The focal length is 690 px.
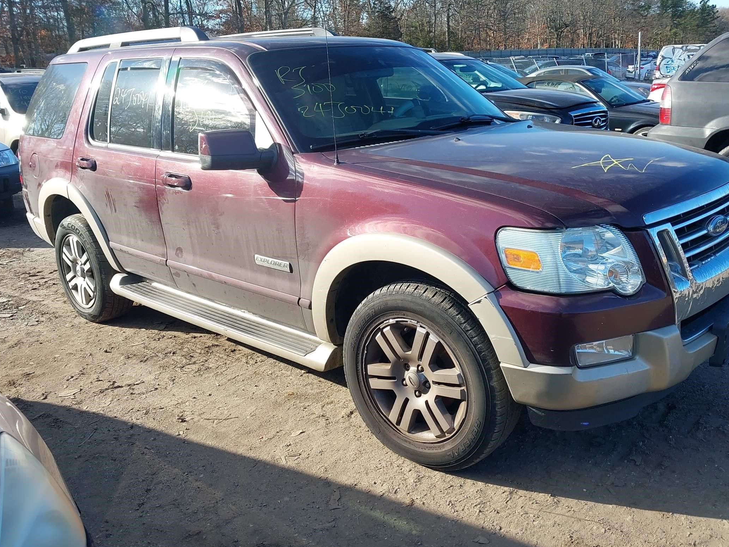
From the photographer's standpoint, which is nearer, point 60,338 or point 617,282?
point 617,282

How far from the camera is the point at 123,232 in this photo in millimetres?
4528

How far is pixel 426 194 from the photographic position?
2.82 metres

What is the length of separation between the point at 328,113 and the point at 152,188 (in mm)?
1236

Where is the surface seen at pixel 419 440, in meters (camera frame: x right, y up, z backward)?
(0.24, -0.74, -3.08)

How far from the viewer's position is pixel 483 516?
281 cm

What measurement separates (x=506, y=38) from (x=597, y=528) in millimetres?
53076

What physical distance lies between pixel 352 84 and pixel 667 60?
24313 millimetres

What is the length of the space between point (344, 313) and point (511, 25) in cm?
5288

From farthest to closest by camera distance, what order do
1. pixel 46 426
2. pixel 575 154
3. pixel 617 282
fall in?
pixel 46 426 > pixel 575 154 > pixel 617 282

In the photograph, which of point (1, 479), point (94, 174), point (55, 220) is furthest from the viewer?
point (55, 220)

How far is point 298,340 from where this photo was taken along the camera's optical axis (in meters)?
3.56

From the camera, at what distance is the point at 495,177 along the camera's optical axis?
286 centimetres

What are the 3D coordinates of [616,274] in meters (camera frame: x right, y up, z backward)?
(0.95, 0.00, -2.56)

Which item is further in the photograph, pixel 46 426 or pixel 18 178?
pixel 18 178

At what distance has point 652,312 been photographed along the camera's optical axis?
258 centimetres

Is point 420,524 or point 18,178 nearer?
point 420,524

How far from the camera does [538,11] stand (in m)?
55.3

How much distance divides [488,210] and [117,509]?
2.02 meters

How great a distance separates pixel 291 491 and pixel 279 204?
4.40ft

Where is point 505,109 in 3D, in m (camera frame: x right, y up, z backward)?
(1.79, 2.09, -8.64)

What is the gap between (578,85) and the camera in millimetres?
11472

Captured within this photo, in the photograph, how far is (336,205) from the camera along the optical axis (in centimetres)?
313
